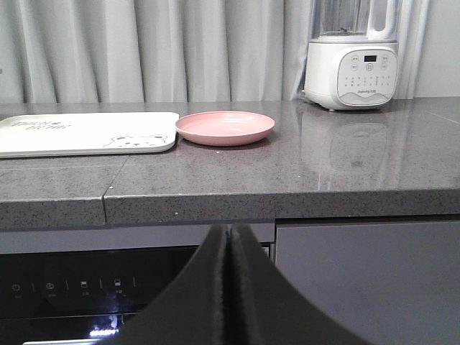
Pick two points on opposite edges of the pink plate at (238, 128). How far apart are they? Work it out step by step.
Real size ≈ 19.0 cm
Edges: (176, 128), (272, 128)
Apparent size = 272 − 176 = 96 px
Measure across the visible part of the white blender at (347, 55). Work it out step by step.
Real size ≈ 21.4 cm
Edges: (307, 55), (396, 55)
Apparent size = 396 − 307 = 89 px
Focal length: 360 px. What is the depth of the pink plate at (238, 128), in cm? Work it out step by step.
Depth = focal length × real size ÷ apparent size = 360 × 19.0 ÷ 96 = 71.2 cm
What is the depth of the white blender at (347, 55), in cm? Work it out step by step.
Depth = focal length × real size ÷ apparent size = 360 × 21.4 ÷ 89 = 86.6 cm
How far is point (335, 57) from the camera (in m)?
0.847
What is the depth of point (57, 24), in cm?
98.7
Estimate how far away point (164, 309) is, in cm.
7.1
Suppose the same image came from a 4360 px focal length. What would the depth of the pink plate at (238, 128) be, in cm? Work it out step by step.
Depth = focal length × real size ÷ apparent size = 4360 × 19.0 ÷ 96 = 862.9 cm
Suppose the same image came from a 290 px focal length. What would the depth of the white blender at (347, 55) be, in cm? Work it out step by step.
Depth = focal length × real size ÷ apparent size = 290 × 21.4 ÷ 89 = 69.7 cm
